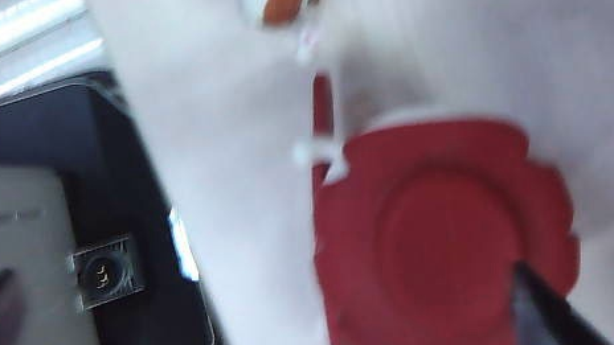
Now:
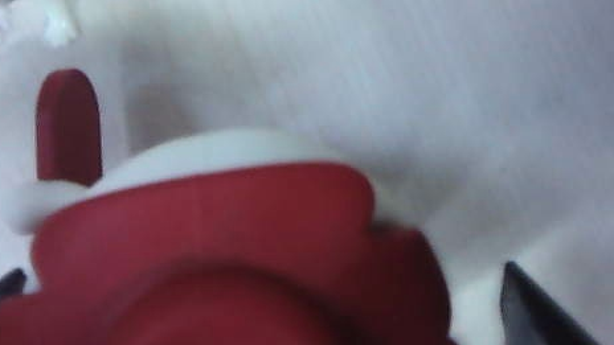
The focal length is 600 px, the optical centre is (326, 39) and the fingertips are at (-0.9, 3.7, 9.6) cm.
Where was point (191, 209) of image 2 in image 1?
[427, 137]
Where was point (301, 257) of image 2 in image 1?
[488, 165]
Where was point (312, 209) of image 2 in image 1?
[494, 142]
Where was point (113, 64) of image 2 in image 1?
[336, 76]
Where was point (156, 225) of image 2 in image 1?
[413, 143]
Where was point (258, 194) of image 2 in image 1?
[465, 131]
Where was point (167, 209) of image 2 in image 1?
[418, 135]
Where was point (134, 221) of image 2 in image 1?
[400, 140]
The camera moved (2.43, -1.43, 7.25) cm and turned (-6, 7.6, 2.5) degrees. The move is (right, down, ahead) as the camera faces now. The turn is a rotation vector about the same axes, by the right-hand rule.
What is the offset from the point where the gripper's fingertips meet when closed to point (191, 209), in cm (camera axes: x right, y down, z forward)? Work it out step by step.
Match in image 1: (427, 137)
Lens distortion: small
With the camera's turn undone = (427, 137) rotated by (6, -7.6, -2.5) degrees = (348, 70)
Shift in x = 348 − 191 = 157 px
Pixels from centre = 348 − 326 = 22 px
Depth = (focal length × move right − pixels from centre × move ahead) / shift = (600 × 2.43 − 22 × 7.25) / 157 = (1458 − 159.5) / 157 = 1298.5 / 157 = 8.3 cm
Right of the camera = (x − centre x) × depth / focal length = (191 − 326) × 8.3 / 600 = -1.9 cm
Down from the camera = (y − centre y) × depth / focal length = (209 − 39) × 8.3 / 600 = 2.4 cm
Offset = (right, down, depth) − fingertips = (-1.9, 2.4, 8.3) − (-0.9, 3.7, 9.6) = (-1.0, -1.3, -1.3) cm
Between the fingers? no
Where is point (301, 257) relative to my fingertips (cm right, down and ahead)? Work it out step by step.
Match in image 1: (488, 165)
Lens distortion: small
With the camera's turn undone = (488, 165) rotated by (6, -7.6, -2.5) degrees = (407, 93)
Shift in y = 93 − 257 = -164 px
Pixels from centre = 93 − 39 = 54 px
Depth = (focal length × move down − pixels from centre × move ahead) / shift = (600 × (-1.43) − 54 × 7.25) / (-164) = (-858 − 391.5) / (-164) = -1249.5 / (-164) = 7.6 cm
Right of the camera = (x − centre x) × depth / focal length = (301 − 326) × 7.6 / 600 = -0.3 cm
Down from the camera = (y − centre y) × depth / focal length = (257 − 39) × 7.6 / 600 = 2.8 cm
Offset = (right, down, depth) − fingertips = (-0.3, 2.8, 7.6) − (-0.9, 3.7, 9.6) = (0.6, -0.9, -2.0) cm
Between the fingers? no
